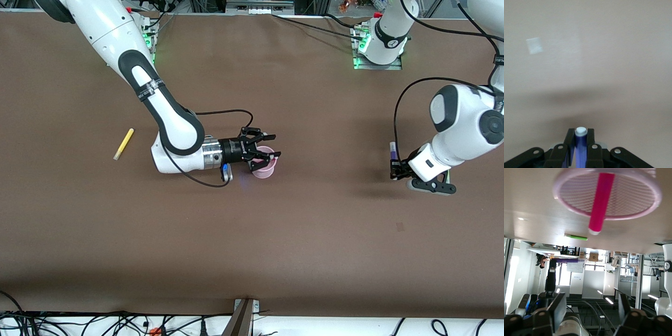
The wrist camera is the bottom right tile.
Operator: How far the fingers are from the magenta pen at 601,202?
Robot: 4.4 in
